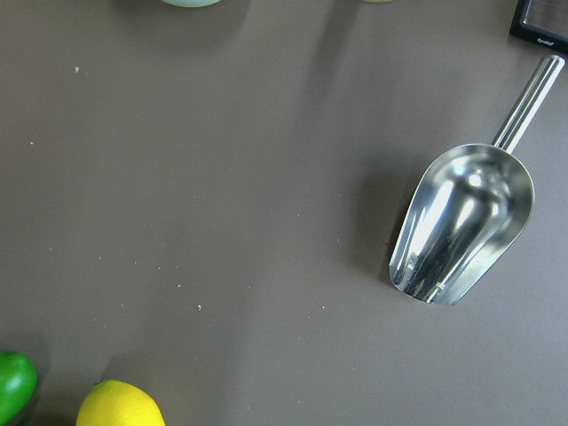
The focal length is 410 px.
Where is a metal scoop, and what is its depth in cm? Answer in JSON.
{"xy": [470, 208], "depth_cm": 37.3}
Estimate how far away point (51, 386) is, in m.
0.370
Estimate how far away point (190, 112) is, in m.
0.395
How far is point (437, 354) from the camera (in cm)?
38.0
